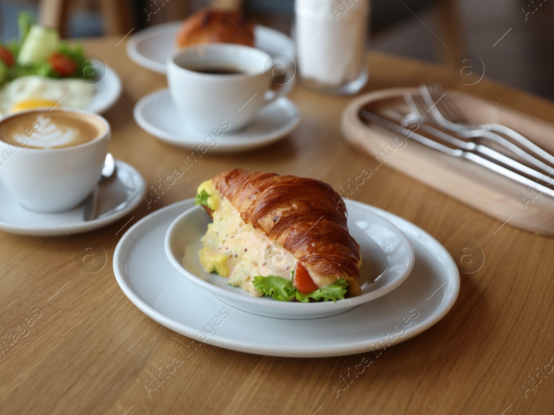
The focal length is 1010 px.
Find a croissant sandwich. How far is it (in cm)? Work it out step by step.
Pixel: (278, 236)
Edge pixels: (197, 196), (357, 275)
Span in the image = sqrt((357 - 197)^2 + (275 - 196)^2) = 178 px
Actual span ≈ 11.9 cm
Depth = focal length * actual span / span in the image = 1010 * 11.9 / 178 = 67.5 cm
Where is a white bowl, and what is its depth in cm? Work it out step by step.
Pixel: (361, 227)
Edge pixels: (169, 259), (411, 266)
Span in the image = sqrt((411 - 169)^2 + (266 - 259)^2) = 242 px
Actual span ≈ 16.6 cm
Depth = focal length * actual span / span in the image = 1010 * 16.6 / 242 = 69.3 cm
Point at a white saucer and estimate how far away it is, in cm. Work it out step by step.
Pixel: (272, 332)
Edge pixels: (121, 287), (448, 311)
Span in the image = sqrt((448 - 121)^2 + (311 - 287)^2) = 328 px
Actual span ≈ 21.6 cm
Depth = focal length * actual span / span in the image = 1010 * 21.6 / 328 = 66.5 cm
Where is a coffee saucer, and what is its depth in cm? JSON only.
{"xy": [44, 223], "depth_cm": 76.6}
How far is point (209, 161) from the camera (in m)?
0.896
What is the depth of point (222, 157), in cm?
90.6
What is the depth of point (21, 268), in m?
0.727
